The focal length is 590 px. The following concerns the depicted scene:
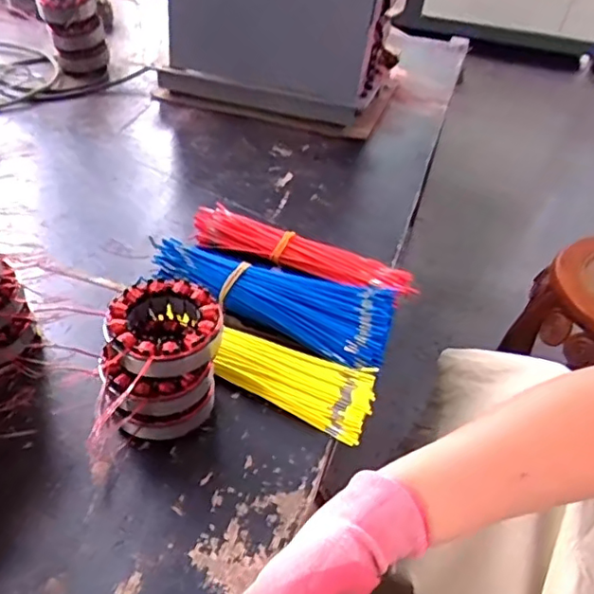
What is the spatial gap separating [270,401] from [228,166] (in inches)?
16.40

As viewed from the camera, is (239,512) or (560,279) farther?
(560,279)

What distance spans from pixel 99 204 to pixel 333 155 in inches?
13.14

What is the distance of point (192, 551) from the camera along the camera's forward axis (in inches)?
15.36

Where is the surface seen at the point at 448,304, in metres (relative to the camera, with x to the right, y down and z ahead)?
(0.373, 0.026, 1.534)

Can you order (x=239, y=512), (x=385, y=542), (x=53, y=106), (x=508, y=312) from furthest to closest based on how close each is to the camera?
(x=508, y=312) → (x=53, y=106) → (x=239, y=512) → (x=385, y=542)

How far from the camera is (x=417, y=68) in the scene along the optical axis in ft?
3.677

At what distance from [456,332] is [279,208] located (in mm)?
868

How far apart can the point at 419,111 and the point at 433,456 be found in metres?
0.777

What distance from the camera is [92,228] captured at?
669 mm

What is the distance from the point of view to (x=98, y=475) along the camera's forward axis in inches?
16.85

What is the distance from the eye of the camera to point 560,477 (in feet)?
1.137

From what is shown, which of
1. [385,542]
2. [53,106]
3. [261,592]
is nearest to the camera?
[261,592]

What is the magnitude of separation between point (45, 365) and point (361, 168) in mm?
520

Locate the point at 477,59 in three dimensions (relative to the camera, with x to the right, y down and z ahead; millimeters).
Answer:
(659, -876, 2433)

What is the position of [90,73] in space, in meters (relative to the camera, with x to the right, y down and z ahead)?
(-0.340, -0.363, 0.978)

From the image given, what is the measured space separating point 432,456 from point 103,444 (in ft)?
0.812

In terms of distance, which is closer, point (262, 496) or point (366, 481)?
point (366, 481)

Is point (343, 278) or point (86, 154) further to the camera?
point (86, 154)

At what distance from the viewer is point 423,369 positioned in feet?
4.399

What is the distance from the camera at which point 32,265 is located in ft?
2.003

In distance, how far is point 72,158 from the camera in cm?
79.5

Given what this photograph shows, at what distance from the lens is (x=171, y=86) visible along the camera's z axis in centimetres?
93.4
